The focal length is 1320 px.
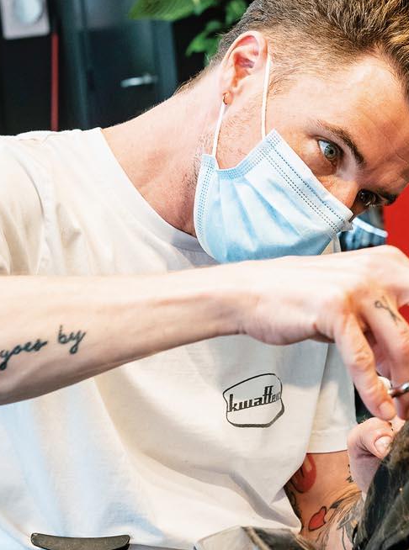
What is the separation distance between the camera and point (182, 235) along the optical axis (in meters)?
1.56

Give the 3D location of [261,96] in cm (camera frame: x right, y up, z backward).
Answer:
(7, 21, -155)

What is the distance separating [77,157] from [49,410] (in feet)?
1.05

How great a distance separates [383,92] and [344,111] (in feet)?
0.16

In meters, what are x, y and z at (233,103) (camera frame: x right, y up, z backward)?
(0.03, 0.20, -1.57)

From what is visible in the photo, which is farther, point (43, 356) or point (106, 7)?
point (106, 7)

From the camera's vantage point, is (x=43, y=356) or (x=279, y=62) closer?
(x=43, y=356)

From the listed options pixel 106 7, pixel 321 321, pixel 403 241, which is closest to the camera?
pixel 321 321

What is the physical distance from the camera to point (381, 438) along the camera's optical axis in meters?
1.28

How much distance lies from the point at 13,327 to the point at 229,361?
0.46m

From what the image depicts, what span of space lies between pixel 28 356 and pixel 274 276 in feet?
0.73

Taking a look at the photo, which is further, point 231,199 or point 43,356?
point 231,199

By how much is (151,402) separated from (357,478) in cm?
26

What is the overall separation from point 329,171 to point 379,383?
54 cm

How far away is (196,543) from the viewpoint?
1084 mm

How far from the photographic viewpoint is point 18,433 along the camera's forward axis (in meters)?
1.43

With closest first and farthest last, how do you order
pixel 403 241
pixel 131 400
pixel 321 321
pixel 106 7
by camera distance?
pixel 321 321, pixel 131 400, pixel 403 241, pixel 106 7

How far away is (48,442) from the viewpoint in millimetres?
1421

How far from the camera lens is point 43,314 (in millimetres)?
1116

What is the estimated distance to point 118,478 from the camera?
4.68 feet

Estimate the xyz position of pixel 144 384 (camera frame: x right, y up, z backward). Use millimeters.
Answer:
(-67, -123, -1487)

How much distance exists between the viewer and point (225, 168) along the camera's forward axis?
155 cm

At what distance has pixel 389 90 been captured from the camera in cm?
151
